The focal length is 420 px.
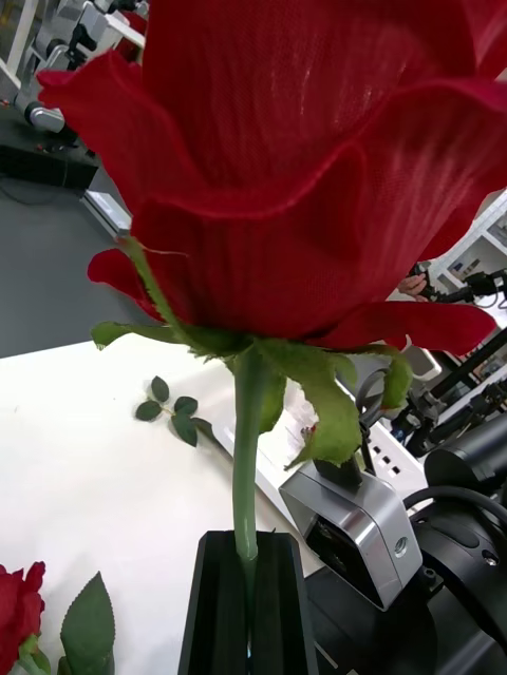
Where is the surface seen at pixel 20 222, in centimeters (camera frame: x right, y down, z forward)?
(-115.2, -58.1, 205.2)

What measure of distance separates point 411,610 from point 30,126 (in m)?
2.97

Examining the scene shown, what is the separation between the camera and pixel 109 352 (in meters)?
0.65

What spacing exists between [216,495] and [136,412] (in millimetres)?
162

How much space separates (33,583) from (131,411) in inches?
11.26

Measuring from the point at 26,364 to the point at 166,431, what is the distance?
210 millimetres

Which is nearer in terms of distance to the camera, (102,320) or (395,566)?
(395,566)

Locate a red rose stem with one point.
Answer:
(244,454)

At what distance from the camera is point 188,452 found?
60.2 cm

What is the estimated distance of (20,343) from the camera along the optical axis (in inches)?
60.68

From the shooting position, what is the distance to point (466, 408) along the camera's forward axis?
1.01m

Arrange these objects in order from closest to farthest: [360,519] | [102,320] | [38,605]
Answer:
[360,519], [38,605], [102,320]

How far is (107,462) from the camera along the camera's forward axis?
511mm

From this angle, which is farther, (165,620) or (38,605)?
(165,620)

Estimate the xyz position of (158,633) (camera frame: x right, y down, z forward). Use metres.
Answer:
(-0.092, 0.295, 0.407)

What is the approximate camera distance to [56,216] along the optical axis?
228.6 centimetres

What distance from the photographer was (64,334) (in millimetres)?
1710

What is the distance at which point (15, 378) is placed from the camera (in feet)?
1.70
